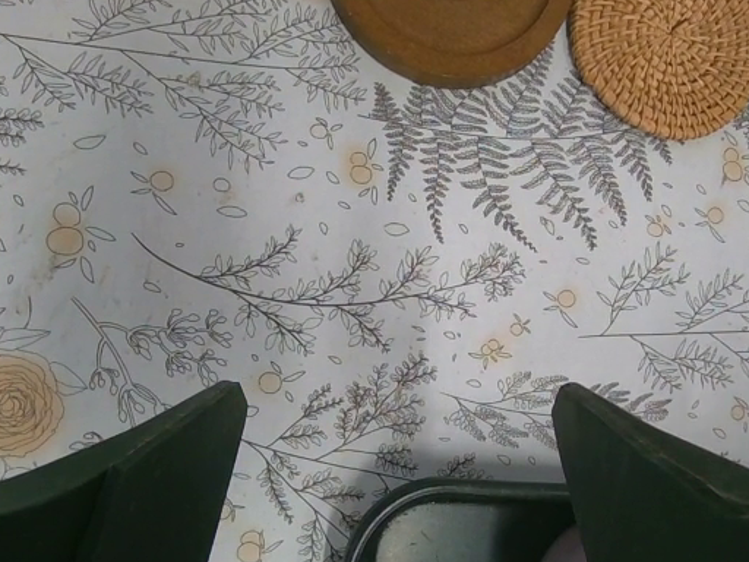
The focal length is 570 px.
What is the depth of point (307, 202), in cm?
23.2
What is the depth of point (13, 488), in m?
0.080
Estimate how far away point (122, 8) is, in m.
0.216
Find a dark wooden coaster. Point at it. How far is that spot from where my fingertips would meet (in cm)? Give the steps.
Where the fingertips would meet: pixel (397, 396), depth: about 14.9 cm
Dark wooden coaster: pixel (445, 25), depth: about 23.4 cm
Forward = object depth - fingertip depth = 23.4 - 14.9 = 8.5 cm
Right of the fingertips: about 1.8 cm
Down from the fingertips: about -14.3 cm
Distance = sqrt(forward^2 + right^2 + down^2) = sqrt(8.5^2 + 1.8^2 + (-14.3)^2) = 16.7 cm
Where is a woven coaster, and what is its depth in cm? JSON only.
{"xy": [666, 38], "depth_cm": 25.8}
